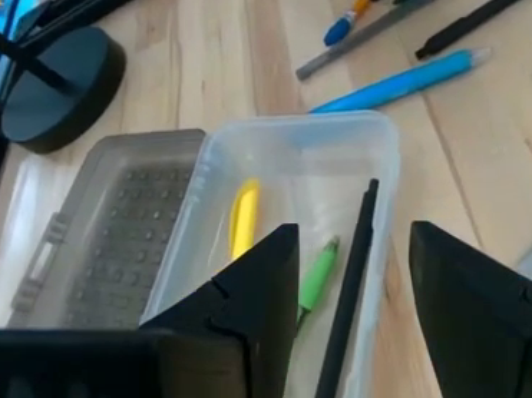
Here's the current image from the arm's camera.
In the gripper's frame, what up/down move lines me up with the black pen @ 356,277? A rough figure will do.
4 in down
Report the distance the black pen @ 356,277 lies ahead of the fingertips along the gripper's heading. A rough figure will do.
roughly 5 in
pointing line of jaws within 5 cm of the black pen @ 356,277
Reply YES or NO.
NO
